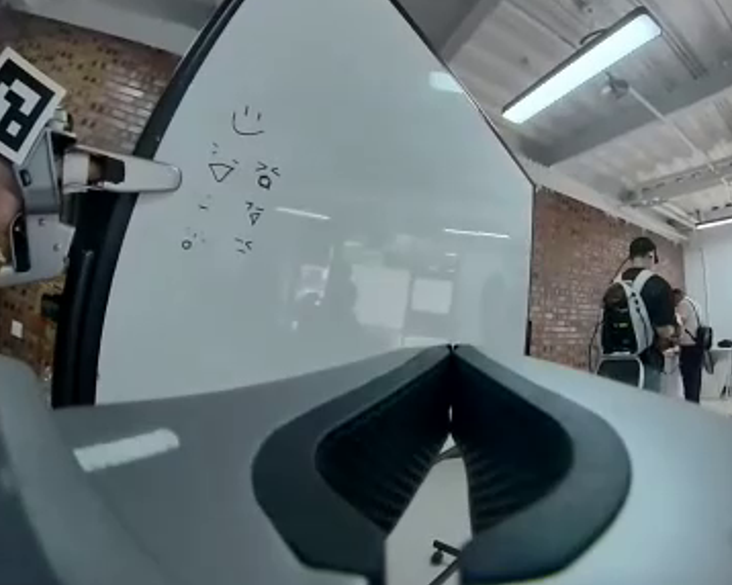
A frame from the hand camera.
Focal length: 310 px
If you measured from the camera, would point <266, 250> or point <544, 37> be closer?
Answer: point <266, 250>
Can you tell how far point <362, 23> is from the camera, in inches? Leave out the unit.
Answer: 13.4
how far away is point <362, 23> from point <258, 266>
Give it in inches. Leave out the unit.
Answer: 14.1
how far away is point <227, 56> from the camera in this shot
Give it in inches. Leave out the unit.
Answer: 10.5
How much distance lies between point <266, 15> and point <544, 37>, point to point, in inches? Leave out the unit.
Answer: 69.8
